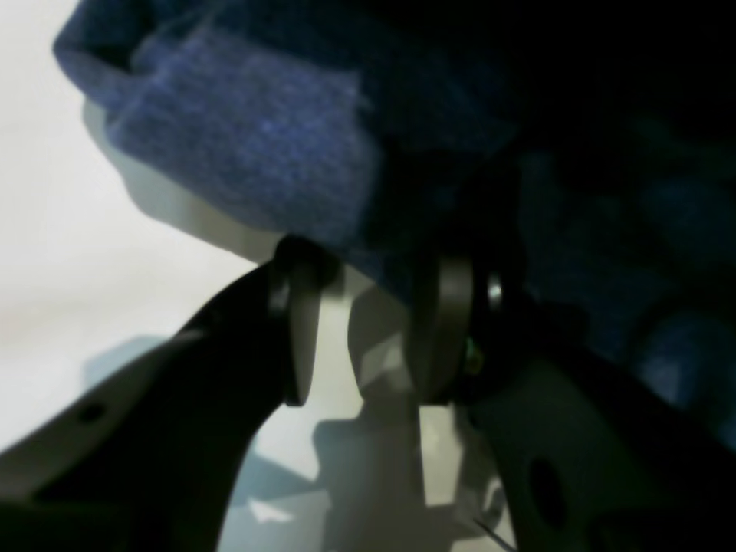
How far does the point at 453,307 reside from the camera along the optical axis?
0.08m

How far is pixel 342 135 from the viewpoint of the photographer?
89mm

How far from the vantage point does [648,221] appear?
0.11 metres

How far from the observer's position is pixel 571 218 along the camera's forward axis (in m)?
0.11

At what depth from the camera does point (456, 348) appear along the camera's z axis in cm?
8.4

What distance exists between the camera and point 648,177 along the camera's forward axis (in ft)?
0.37
